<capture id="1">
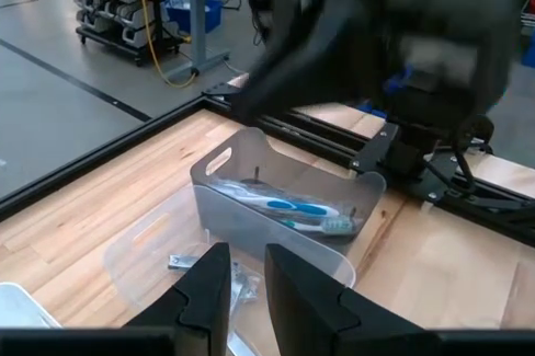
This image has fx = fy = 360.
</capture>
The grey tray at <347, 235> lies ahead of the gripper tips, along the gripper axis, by 0.282 m.
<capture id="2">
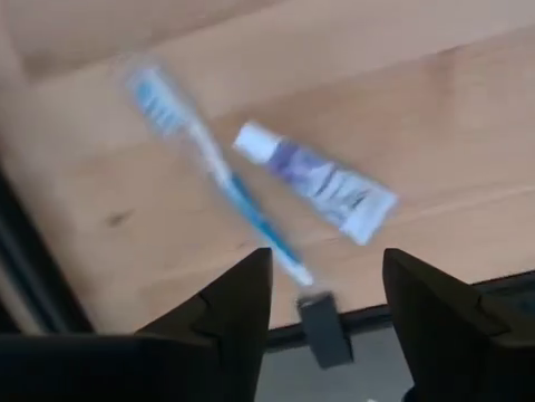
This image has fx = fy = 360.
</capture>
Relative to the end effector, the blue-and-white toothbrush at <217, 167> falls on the left.
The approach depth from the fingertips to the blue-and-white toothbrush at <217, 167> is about 0.124 m.
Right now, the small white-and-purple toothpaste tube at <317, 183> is 0.117 m from the gripper tips.
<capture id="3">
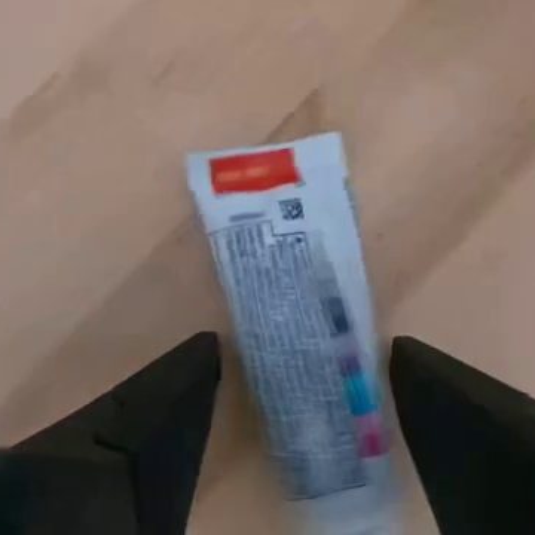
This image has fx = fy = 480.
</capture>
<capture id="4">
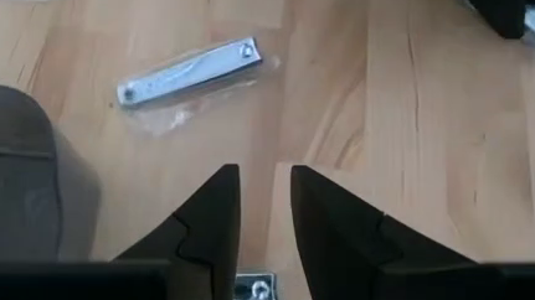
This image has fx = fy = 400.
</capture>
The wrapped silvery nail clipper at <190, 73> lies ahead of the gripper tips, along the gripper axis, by 0.117 m.
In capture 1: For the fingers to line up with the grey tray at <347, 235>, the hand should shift 0.142 m to the right.
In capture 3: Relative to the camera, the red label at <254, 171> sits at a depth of 0.101 m.
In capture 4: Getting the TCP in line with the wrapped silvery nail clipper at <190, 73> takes 0.032 m to the left and 0.003 m up.
